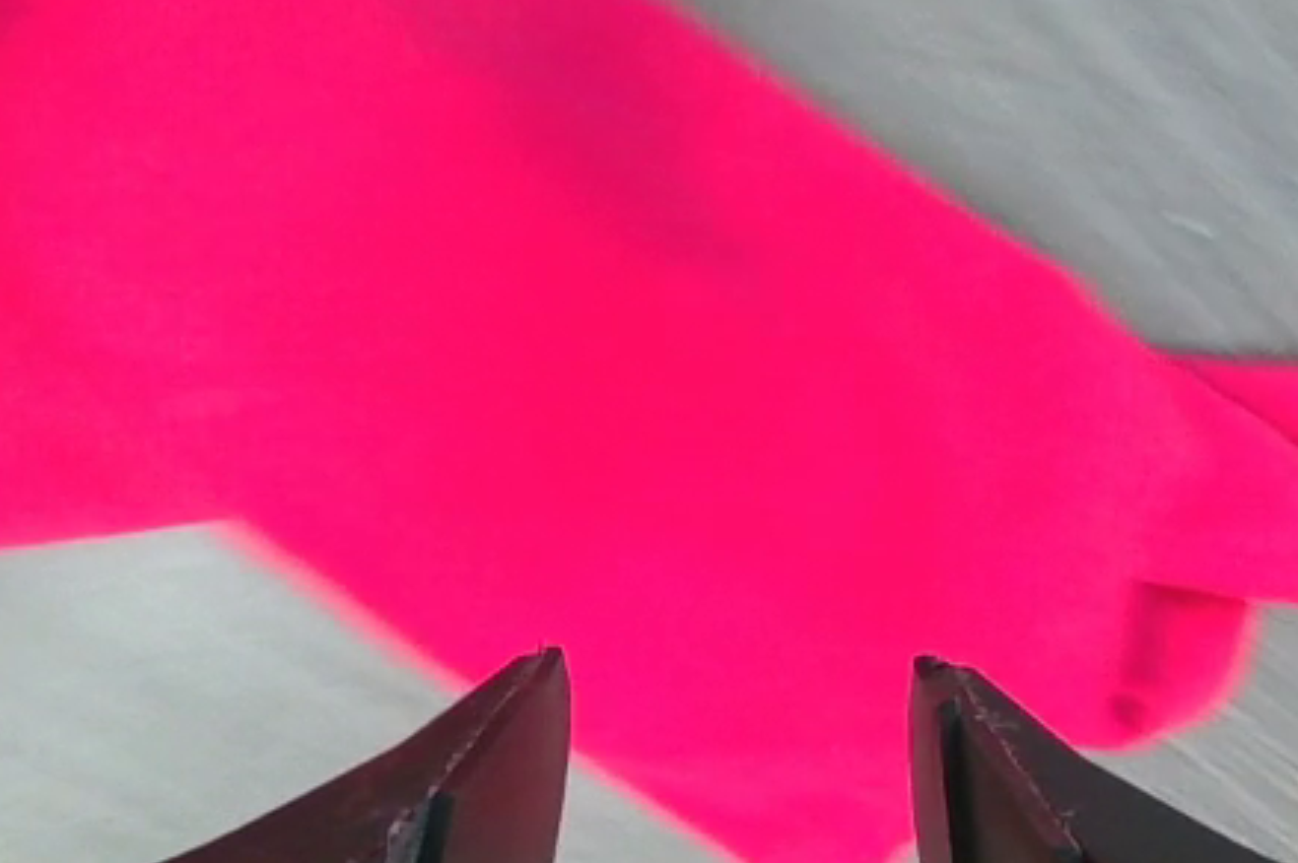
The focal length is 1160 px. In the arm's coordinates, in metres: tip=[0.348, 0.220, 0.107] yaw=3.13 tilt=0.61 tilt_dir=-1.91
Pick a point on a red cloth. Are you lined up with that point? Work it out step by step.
Red cloth: at (270, 187)
Spot straight below the gripper: (666, 540)
Error right in the picture ≈ -0.061 m
Error up in the picture ≈ 0.061 m
Picture right, in the arm's axes = (cos(yaw), sin(yaw)) = (cos(3.13), sin(3.13)) = (-1.000, 0.012)
Picture up, in the arm's axes = (-sin(yaw), cos(yaw)) = (-0.012, -1.000)
Move = error right × picture right + error up × picture up = -0.061 × (-1.000, 0.012) + 0.061 × (-0.012, -1.000) = (0.060, -0.062) m
Target = tip + move = (0.348, 0.220) + (0.060, -0.062) = (0.408, 0.158) m
Distance to move = √(0.060² + (-0.062)²) = 0.086 m
Lined up (within 0.02 m)? 0.086 ≥ 0.02, so no
